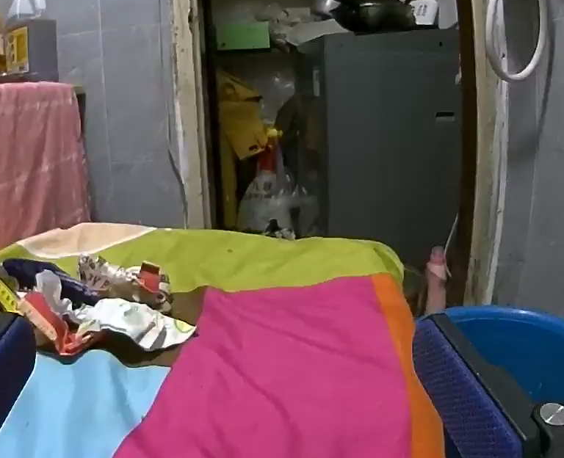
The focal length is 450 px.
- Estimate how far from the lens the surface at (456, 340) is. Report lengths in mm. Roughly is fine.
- The distance from the camera to the surface at (456, 340) comes out to 100 mm.
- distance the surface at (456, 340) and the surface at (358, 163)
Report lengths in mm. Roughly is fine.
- The surface at (456, 340) and the surface at (358, 163) sit about 1282 mm from each other.
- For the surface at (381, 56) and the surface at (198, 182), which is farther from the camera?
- As for the surface at (381, 56) and the surface at (198, 182), the farther away is the surface at (381, 56).
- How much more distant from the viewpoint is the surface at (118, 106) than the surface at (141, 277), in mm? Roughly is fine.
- The extra depth of the surface at (118, 106) over the surface at (141, 277) is 488 mm.
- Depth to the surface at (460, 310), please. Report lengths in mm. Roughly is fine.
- The camera sees the surface at (460, 310) at a depth of 590 mm.
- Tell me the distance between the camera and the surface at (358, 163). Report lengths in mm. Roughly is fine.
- The camera is separated from the surface at (358, 163) by 1348 mm.
